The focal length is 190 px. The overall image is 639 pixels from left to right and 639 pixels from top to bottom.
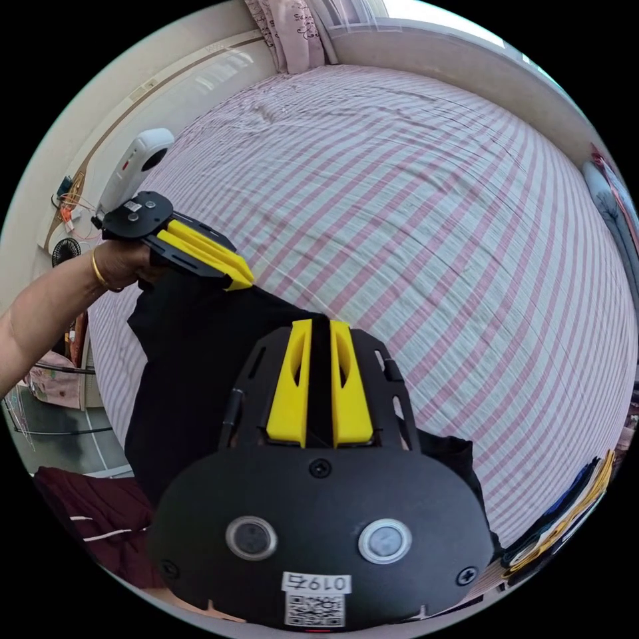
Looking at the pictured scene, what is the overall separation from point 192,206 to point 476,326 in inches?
21.18

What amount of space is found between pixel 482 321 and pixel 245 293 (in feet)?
0.893

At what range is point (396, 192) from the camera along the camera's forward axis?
0.195m

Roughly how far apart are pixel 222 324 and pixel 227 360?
47 millimetres

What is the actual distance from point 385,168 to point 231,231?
255 mm

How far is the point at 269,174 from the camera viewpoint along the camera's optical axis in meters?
0.260

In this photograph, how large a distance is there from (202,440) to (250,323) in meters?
0.186

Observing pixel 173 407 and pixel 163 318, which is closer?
pixel 173 407

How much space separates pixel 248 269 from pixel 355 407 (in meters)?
0.210

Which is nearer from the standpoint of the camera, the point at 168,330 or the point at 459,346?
the point at 459,346

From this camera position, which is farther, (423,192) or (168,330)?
(168,330)

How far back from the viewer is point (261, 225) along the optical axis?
0.244 m

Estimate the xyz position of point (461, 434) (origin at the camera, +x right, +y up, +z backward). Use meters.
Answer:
(0.143, -0.111, -0.136)

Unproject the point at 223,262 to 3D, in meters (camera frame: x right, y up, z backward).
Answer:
(-0.115, 0.073, -0.199)

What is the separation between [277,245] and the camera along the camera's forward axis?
0.758 feet

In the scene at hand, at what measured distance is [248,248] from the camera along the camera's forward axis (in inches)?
9.64

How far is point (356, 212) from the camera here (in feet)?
0.674

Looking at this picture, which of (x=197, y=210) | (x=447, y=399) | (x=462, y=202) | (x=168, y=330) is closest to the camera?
(x=447, y=399)

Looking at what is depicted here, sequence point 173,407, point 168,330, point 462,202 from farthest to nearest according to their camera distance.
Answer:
1. point 168,330
2. point 173,407
3. point 462,202

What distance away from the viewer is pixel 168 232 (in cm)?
15.5

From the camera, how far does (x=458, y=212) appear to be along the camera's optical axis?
17.0 cm

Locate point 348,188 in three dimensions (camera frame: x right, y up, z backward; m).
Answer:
(0.038, 0.186, -0.215)

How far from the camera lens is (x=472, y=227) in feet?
0.534
